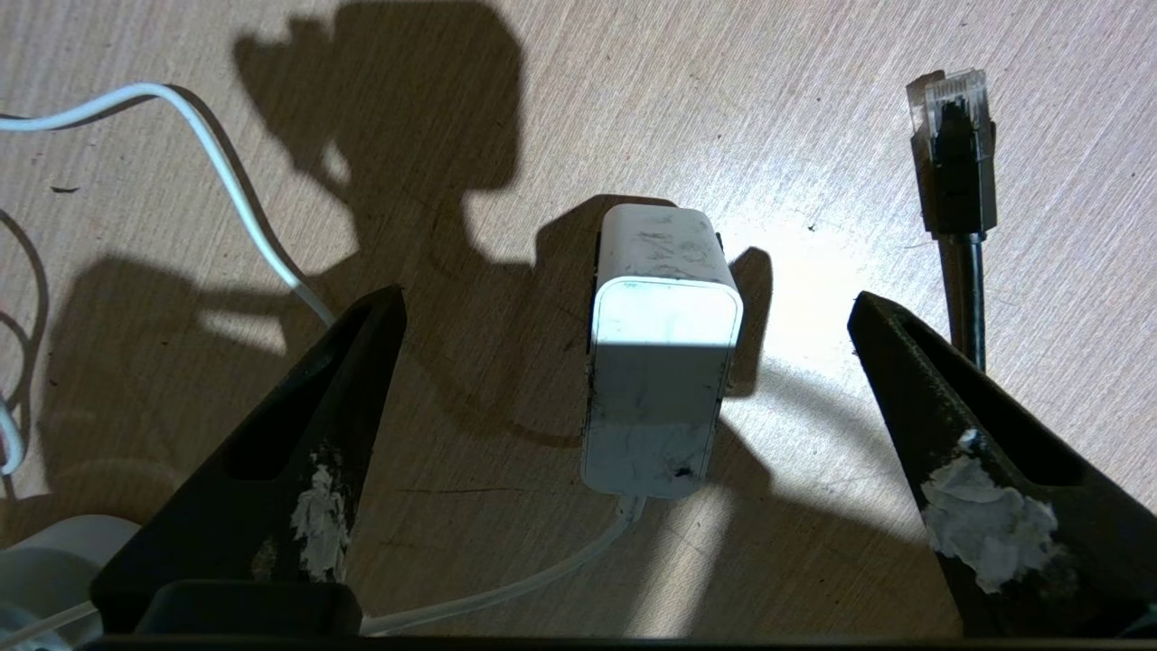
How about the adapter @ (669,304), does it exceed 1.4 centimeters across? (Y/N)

Y

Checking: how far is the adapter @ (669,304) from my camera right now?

Approx. 0.104 meters

